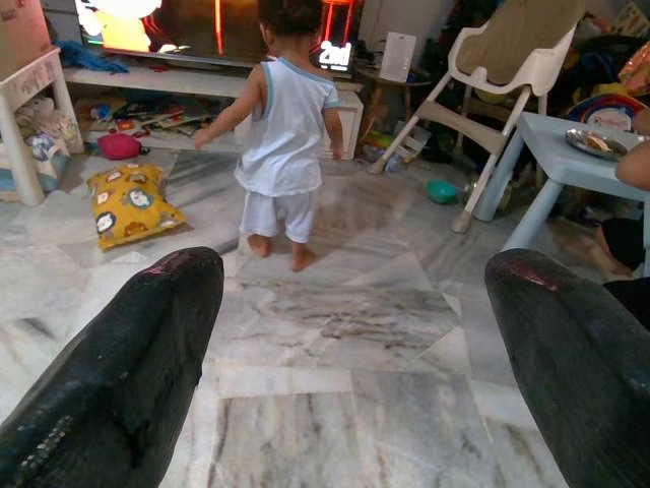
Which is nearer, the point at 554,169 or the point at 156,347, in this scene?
the point at 156,347

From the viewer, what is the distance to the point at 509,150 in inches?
61.98

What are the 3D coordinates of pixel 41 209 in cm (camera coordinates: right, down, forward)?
(-95.4, -9.6, 138.3)

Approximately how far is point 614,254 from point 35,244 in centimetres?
173.1

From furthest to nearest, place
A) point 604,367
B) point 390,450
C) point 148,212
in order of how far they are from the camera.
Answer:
point 148,212 > point 390,450 > point 604,367

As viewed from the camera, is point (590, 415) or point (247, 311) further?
point (247, 311)

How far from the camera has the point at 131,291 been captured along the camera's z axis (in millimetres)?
71

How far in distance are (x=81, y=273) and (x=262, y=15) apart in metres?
0.857

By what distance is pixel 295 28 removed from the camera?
38.38 inches

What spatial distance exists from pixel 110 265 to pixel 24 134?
548mm

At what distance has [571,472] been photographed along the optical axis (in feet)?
0.232

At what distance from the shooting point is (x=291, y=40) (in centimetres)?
99.6

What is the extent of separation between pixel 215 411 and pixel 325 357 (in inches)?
11.66

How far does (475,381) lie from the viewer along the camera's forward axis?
1.070 meters

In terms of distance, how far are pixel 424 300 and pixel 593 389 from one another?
4.162 feet

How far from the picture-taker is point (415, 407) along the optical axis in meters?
0.986

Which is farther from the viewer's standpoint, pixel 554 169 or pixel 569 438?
pixel 554 169

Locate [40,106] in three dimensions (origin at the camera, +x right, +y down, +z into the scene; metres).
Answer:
(-0.989, -0.459, 1.431)

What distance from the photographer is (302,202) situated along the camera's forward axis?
47.94 inches

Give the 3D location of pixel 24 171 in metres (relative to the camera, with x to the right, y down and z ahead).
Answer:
(-0.977, -0.219, 1.342)

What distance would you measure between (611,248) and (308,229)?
907mm

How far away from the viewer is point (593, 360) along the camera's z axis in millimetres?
63

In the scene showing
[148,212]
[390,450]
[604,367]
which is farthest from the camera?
[148,212]
